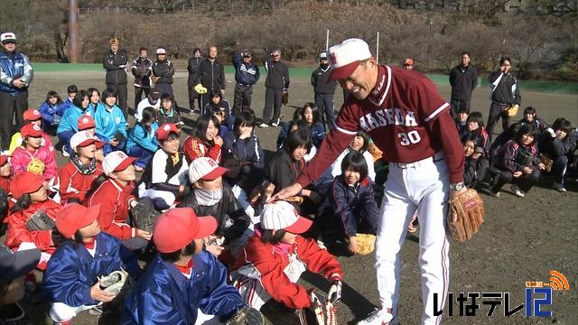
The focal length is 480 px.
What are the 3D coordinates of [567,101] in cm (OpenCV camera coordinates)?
(1175, -257, 2042)

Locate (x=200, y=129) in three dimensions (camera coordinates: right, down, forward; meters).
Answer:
(-1.21, -0.45, 6.65)

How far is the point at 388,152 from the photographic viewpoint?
3.32 meters

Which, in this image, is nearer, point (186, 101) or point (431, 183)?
point (431, 183)

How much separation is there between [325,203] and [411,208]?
2.12 m

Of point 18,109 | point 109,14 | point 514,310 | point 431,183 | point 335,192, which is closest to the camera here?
point 431,183

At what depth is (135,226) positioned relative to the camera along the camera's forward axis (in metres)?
4.96

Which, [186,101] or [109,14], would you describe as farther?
[109,14]

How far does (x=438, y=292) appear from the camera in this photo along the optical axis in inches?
131

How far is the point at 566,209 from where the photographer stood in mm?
6766

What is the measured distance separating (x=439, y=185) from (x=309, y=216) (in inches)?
121

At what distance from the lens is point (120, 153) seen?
4703mm

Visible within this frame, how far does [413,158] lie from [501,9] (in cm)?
4775

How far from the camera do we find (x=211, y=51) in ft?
40.1

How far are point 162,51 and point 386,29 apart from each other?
1232 inches

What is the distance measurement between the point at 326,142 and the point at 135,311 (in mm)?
1756

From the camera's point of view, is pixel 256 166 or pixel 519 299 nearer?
pixel 519 299

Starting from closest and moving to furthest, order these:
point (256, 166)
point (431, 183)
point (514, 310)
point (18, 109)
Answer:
1. point (431, 183)
2. point (514, 310)
3. point (256, 166)
4. point (18, 109)

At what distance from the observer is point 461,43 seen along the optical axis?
3622 cm

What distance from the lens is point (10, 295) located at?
3.53 metres

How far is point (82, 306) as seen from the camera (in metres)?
3.62

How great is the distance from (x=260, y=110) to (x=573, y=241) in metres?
11.1

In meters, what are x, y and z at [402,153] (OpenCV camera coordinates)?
(0.75, -0.06, 3.22)
